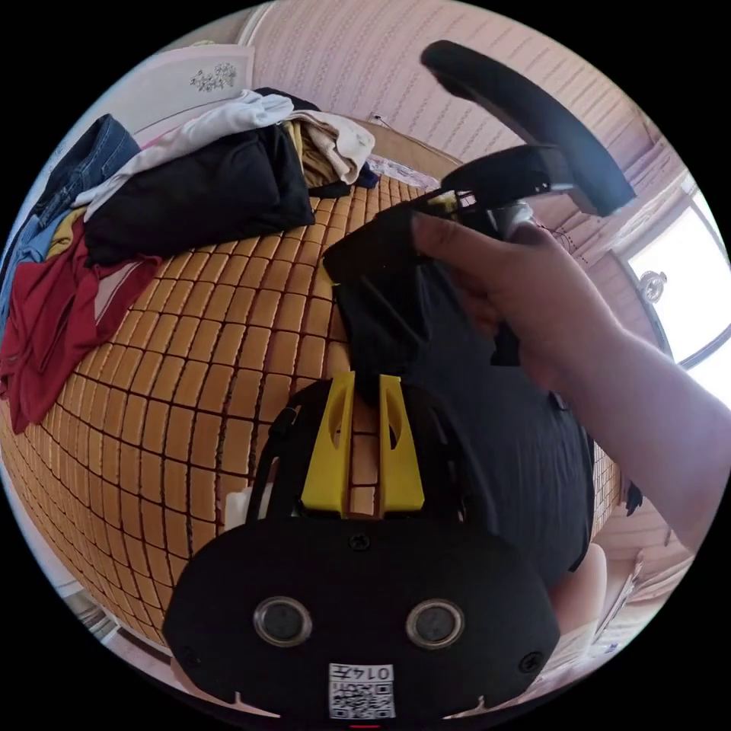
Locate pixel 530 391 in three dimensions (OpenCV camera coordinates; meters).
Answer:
(0.272, 0.030, 0.299)

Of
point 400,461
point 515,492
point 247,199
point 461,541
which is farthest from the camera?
point 515,492

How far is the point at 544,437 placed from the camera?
0.909ft

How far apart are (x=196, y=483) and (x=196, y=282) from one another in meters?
0.209

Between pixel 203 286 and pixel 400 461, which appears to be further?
pixel 203 286

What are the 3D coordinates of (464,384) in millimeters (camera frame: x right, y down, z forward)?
(121, 15, 254)

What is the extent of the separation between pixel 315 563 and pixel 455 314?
0.320 m

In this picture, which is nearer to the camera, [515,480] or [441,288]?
[515,480]

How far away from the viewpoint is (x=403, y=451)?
7.7 centimetres

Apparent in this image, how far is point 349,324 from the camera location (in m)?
0.225

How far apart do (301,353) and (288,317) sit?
0.042 meters

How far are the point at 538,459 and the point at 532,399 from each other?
9.9 centimetres

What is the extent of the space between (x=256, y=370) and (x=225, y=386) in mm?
31

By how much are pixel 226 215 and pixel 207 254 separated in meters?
0.056

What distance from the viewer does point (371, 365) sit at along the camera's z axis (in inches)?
8.60

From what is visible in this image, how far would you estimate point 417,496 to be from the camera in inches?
2.42

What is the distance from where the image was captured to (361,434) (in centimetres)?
19.1

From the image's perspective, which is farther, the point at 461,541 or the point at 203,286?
the point at 203,286

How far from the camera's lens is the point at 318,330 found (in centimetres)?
21.2

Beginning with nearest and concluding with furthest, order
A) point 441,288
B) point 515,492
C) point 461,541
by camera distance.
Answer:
point 461,541 < point 515,492 < point 441,288

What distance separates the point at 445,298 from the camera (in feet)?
0.978

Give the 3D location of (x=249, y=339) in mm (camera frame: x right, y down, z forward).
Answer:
(-113, -32, 185)

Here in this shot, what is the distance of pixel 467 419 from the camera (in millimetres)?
238
